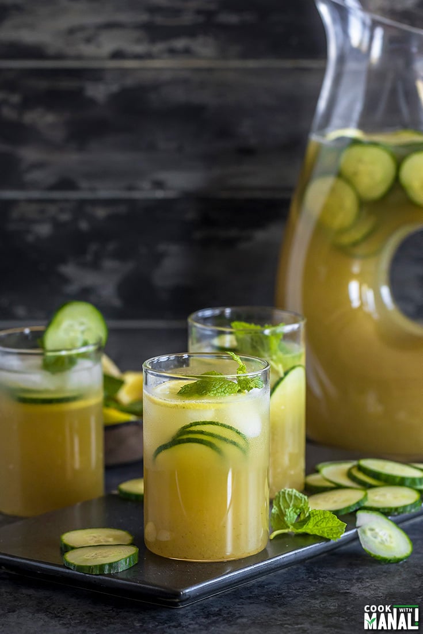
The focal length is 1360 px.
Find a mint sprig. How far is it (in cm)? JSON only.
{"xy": [221, 383], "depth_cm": 68.3}
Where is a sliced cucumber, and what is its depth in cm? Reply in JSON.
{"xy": [101, 558], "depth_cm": 67.5}
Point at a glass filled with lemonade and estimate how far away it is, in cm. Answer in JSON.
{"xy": [206, 455], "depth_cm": 68.0}
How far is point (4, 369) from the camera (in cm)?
79.9
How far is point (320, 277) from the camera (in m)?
0.94
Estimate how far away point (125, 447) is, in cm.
90.0
